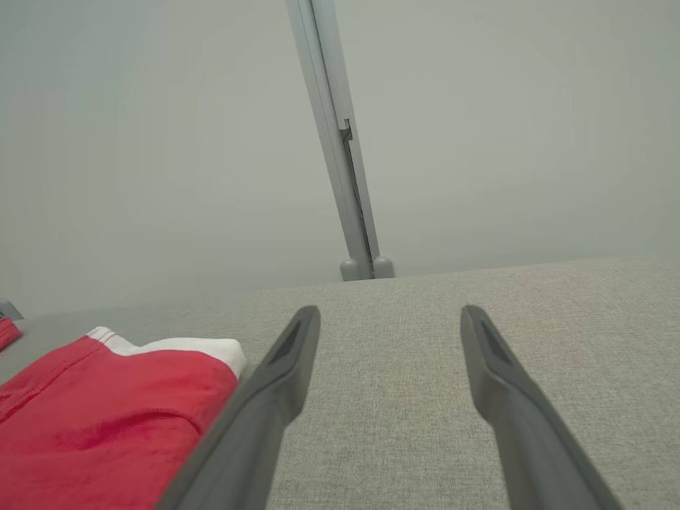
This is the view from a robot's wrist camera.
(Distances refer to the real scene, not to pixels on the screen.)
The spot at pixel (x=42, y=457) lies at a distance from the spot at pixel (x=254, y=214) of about 56.7 centimetres.
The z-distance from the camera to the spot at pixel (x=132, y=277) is 88.0 centimetres.
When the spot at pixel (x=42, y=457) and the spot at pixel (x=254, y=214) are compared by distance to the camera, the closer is the spot at pixel (x=42, y=457).
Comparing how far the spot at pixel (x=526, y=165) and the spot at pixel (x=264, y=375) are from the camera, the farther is the spot at pixel (x=526, y=165).
